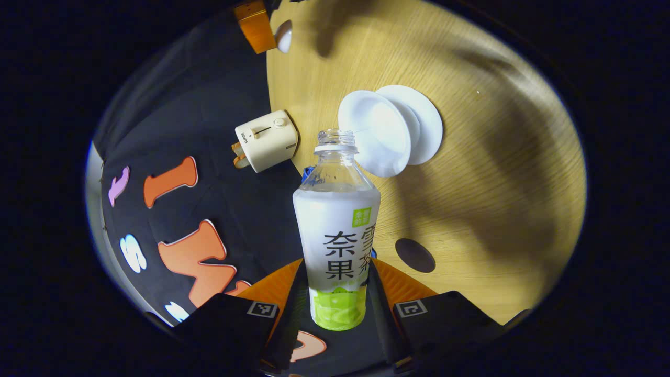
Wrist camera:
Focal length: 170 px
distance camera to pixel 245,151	33.1cm
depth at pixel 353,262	9.7cm
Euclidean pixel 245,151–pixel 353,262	35.3cm
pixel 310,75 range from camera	19.5cm
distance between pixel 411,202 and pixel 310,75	25.1cm
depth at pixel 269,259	43.5cm
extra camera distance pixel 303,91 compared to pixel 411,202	6.5cm
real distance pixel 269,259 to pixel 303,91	49.1cm
